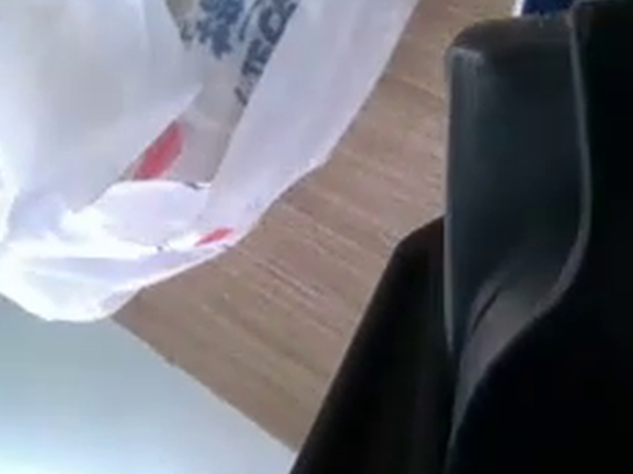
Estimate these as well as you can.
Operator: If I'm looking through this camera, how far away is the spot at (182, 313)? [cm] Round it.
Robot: About 37 cm.
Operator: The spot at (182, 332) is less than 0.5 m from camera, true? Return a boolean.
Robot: true
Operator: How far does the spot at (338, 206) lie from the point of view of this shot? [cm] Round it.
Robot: About 31 cm.
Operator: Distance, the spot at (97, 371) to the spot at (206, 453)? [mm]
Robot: ~286 mm
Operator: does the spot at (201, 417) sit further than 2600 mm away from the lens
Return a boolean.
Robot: false
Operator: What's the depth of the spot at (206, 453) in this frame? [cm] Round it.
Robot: 147 cm, roughly.
